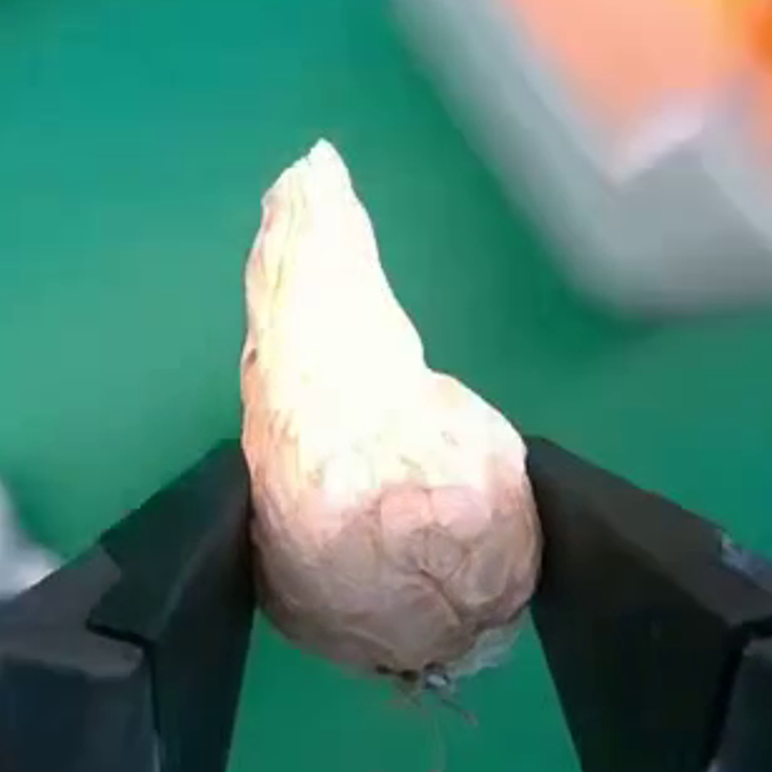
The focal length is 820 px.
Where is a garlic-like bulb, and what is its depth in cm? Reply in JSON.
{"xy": [392, 500], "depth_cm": 8.7}
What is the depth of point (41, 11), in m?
0.20
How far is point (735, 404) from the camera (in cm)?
19.9
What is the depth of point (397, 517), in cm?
8.6
